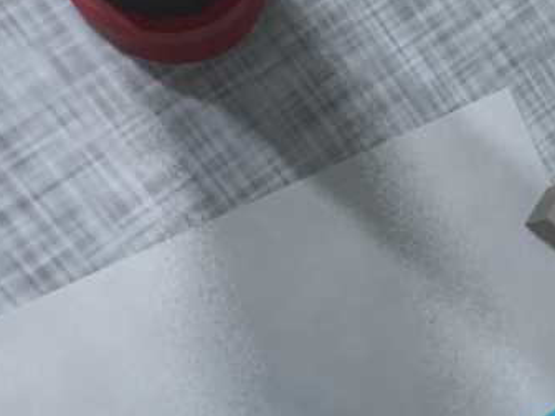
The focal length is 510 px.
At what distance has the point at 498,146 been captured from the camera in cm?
25.8

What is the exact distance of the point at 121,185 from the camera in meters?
0.261

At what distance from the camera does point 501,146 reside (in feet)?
0.845

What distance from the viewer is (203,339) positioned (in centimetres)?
24.5

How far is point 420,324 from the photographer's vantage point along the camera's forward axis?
0.799 ft

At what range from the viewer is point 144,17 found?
0.815ft

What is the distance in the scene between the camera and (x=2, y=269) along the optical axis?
25.6 cm

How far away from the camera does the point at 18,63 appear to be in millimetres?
270

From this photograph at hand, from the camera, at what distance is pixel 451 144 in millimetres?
258
